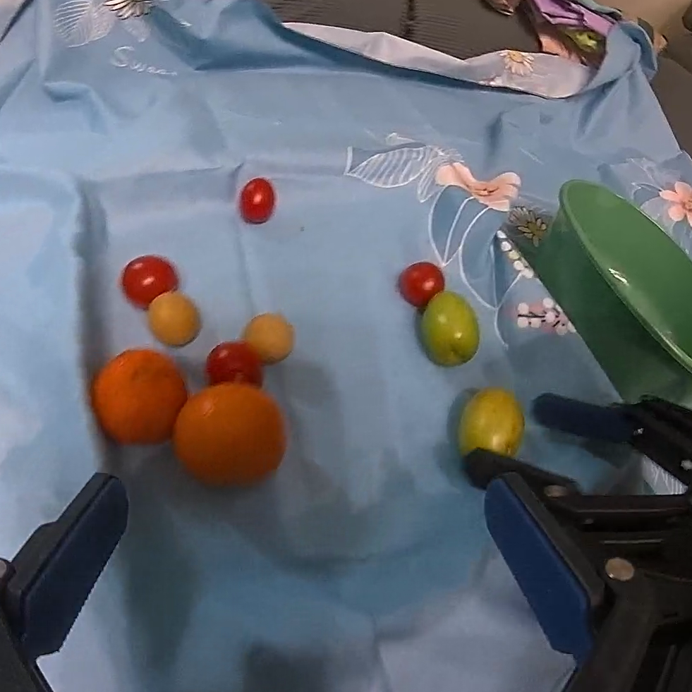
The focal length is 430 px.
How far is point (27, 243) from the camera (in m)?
0.207
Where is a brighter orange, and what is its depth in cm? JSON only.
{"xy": [231, 439], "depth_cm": 15.6}
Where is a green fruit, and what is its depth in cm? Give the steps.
Pixel: (450, 328)
Edges: (449, 291), (449, 366)
Span in pixels = 366 - 291 = 75 px
Real span: about 4.3 cm
Distance from the camera = focal length * real span / span in pixels = 430 * 4.3 / 75 = 24.7 cm
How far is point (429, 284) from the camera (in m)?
0.257
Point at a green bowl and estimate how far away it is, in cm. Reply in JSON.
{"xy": [677, 360], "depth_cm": 18.7}
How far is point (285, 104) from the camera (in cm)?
39.3
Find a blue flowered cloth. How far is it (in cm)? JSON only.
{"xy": [317, 636], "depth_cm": 12.6}
